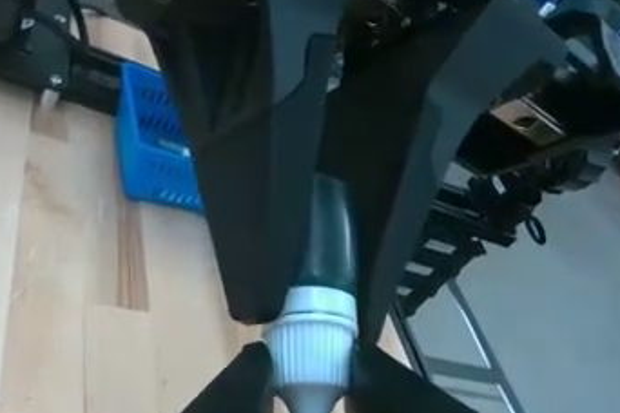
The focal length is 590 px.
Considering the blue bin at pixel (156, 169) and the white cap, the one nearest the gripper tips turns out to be the white cap.
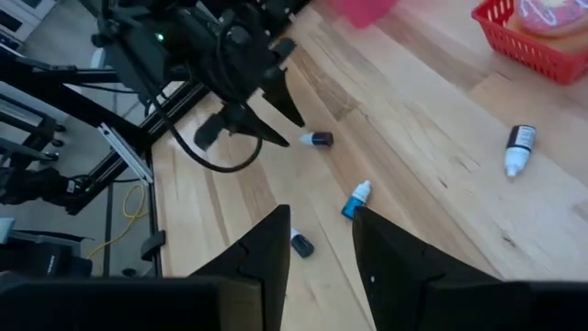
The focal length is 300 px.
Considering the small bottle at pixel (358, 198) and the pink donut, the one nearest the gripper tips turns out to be the small bottle.
